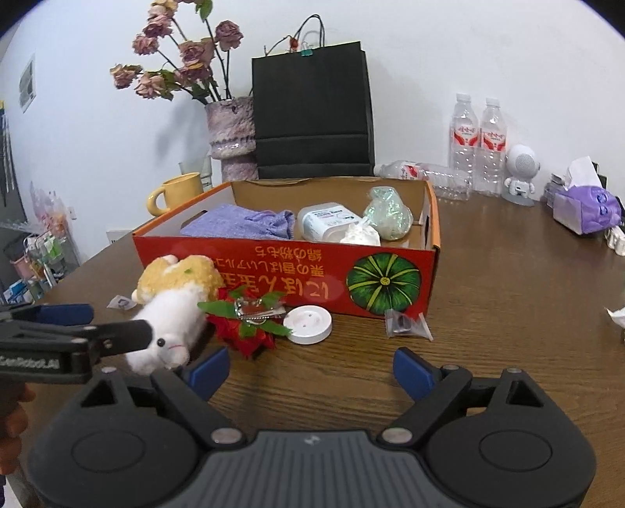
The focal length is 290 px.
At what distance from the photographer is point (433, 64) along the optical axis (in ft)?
1.553

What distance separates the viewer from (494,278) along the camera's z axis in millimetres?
284

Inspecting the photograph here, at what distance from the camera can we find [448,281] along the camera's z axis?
286 millimetres

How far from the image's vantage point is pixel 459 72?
0.462m

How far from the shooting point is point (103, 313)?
293 millimetres

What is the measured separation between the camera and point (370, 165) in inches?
22.00

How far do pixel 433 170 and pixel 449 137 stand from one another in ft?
0.425

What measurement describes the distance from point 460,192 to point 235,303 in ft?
1.629

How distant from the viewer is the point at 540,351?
186 millimetres

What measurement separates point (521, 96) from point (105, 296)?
88.3 centimetres

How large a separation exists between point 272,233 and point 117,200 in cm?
109.8

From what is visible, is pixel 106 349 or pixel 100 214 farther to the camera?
pixel 100 214

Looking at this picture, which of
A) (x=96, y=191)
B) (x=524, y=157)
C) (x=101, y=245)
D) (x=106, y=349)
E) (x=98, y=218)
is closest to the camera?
(x=106, y=349)

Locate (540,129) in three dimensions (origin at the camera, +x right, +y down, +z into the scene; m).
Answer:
(0.529, -0.356, 0.450)

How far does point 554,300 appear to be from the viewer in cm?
23.5

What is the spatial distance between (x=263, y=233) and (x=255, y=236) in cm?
1.1

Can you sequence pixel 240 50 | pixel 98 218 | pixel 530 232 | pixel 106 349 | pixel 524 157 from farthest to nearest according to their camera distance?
pixel 98 218 → pixel 240 50 → pixel 524 157 → pixel 530 232 → pixel 106 349

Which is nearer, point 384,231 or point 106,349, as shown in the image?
point 106,349

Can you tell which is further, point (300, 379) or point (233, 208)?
point (233, 208)

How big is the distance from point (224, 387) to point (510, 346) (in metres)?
0.232

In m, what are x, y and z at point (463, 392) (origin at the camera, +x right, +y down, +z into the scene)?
(0.046, 0.034, 0.076)

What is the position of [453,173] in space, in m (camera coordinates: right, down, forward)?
(0.287, -0.222, 0.519)

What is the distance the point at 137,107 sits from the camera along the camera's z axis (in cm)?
75.4
